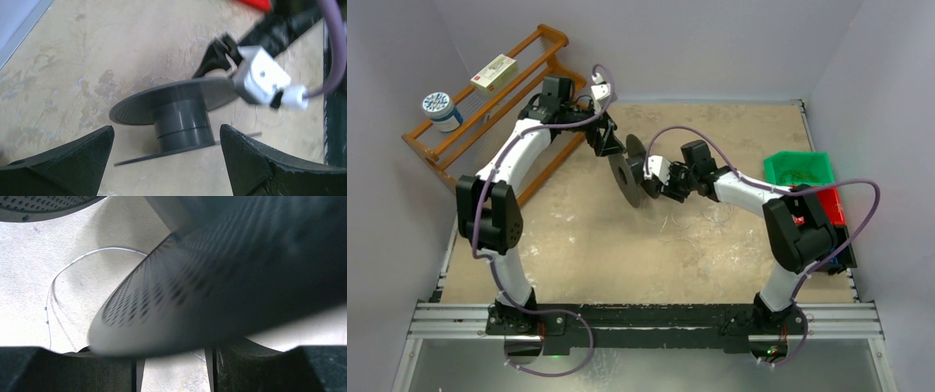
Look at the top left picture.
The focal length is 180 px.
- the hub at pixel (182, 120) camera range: 19.5 centimetres
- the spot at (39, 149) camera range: 30.9 centimetres
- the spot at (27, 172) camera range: 6.2 centimetres
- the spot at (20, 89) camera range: 33.6 centimetres
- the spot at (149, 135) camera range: 34.0 centimetres
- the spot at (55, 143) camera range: 31.5 centimetres
